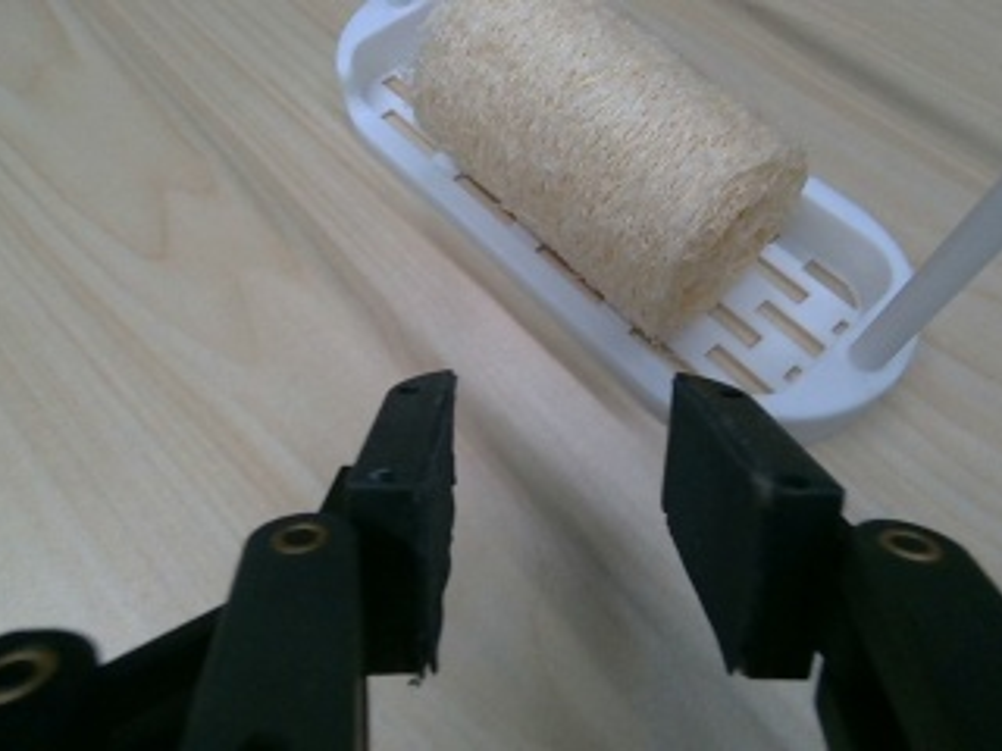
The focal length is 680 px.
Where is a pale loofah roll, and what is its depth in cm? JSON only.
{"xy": [640, 170], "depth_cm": 13.1}
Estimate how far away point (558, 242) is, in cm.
15.1
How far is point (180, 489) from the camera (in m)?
0.146
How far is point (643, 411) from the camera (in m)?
0.152
